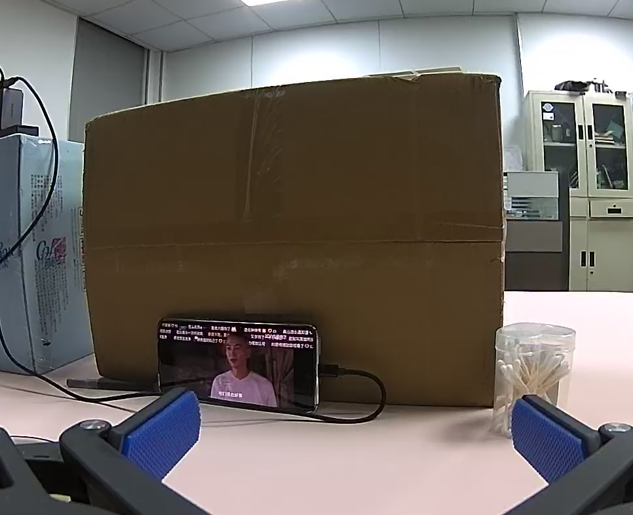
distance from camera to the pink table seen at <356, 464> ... 31.5 cm
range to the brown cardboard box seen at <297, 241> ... 42.2 cm
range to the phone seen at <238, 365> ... 42.8 cm
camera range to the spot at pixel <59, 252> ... 54.3 cm
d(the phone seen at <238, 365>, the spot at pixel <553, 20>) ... 428.3 cm
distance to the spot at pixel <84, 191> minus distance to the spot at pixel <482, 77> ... 11.2 cm
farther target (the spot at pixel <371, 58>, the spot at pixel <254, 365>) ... The spot at pixel <371, 58>
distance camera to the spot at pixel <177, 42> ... 423.6 cm
